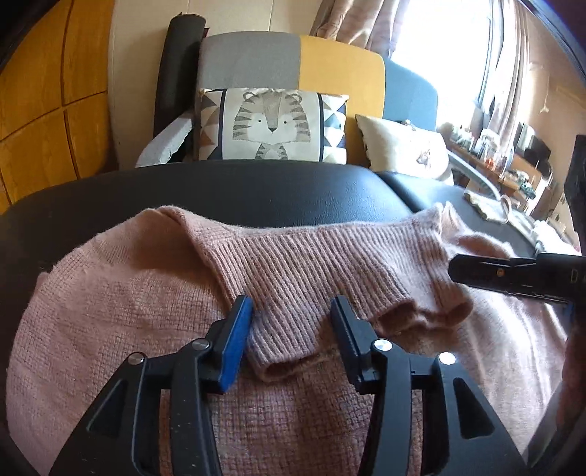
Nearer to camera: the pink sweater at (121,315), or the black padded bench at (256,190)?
pink sweater

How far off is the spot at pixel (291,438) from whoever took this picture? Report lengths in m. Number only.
0.076

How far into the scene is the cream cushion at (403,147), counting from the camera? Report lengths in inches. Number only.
27.3

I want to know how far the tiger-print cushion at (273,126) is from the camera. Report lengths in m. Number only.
0.619

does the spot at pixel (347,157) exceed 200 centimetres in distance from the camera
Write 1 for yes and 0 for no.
0

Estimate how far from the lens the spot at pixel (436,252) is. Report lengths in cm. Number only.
14.8

